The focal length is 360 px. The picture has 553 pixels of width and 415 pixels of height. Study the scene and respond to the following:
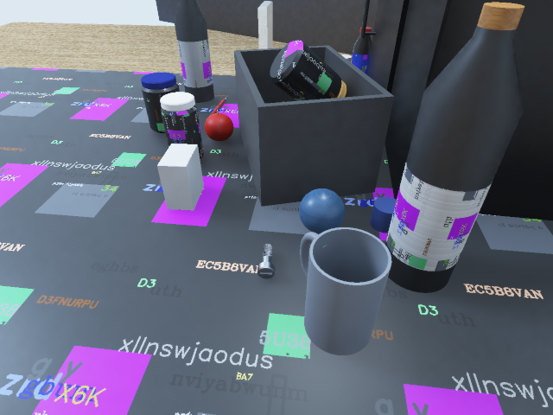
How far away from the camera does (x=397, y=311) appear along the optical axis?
16.79 inches

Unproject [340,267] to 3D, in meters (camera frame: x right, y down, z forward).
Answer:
(0.072, 0.068, 0.407)

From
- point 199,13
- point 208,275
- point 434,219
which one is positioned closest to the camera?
point 434,219

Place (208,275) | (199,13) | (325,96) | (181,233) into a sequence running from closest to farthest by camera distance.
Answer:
(208,275), (181,233), (325,96), (199,13)

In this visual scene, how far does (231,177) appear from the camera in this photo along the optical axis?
659 mm

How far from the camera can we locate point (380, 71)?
80.8cm

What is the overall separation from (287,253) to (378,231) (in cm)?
14.7

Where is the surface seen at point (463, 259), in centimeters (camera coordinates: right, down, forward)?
(25.8, 7.2, 49.4)

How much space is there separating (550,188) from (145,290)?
23.29 inches

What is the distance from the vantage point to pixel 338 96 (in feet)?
2.072

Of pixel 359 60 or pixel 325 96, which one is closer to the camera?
pixel 325 96

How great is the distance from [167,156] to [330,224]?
271mm

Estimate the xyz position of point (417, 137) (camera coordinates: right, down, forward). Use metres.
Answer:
(0.143, -0.071, 0.362)

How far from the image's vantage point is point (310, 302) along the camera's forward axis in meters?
0.365

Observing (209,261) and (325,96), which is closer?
(209,261)

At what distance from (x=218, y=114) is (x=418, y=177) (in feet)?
1.605

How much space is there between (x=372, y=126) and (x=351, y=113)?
0.147 feet

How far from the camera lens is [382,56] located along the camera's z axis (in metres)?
0.797

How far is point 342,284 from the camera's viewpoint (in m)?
0.316

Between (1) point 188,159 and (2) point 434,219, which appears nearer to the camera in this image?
(2) point 434,219

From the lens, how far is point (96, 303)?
1.429 feet

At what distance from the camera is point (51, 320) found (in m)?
0.417

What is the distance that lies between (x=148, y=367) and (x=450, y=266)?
1.178 feet
